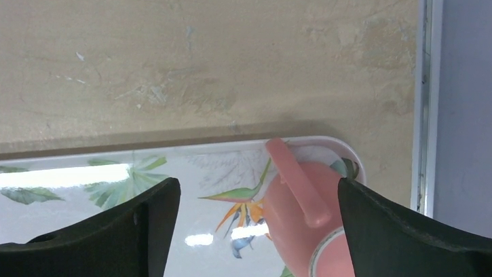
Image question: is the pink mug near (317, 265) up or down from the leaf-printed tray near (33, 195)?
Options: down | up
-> down
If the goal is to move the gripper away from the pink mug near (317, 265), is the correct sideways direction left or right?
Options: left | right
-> left
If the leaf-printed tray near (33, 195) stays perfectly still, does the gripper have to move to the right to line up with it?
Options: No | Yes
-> No
